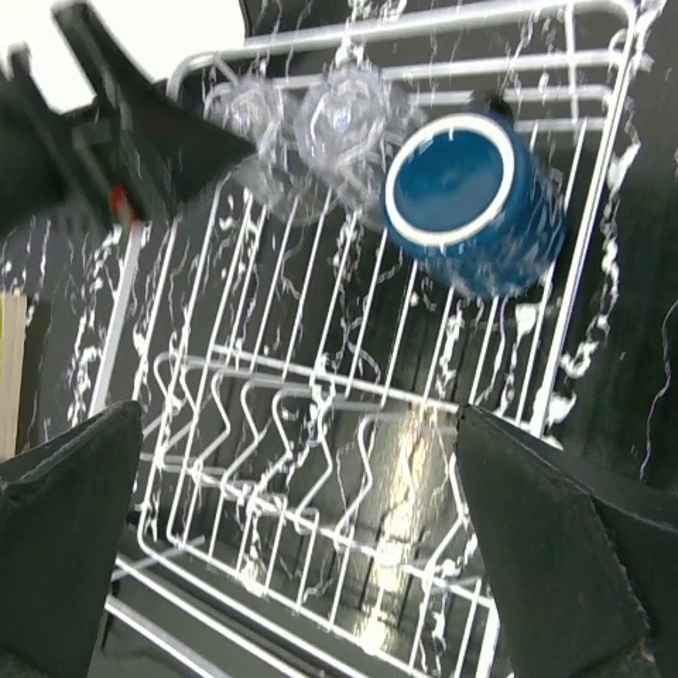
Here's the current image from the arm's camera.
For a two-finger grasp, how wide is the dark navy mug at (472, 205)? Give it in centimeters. Approximately 7.7 centimeters.
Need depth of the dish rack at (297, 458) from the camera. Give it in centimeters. Approximately 44.6 centimeters.
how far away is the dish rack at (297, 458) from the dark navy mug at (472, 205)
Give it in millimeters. Approximately 248 millimeters.
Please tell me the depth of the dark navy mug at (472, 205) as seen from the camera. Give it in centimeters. Approximately 28.0 centimeters.
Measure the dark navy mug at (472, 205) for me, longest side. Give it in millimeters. Approximately 111 millimeters.
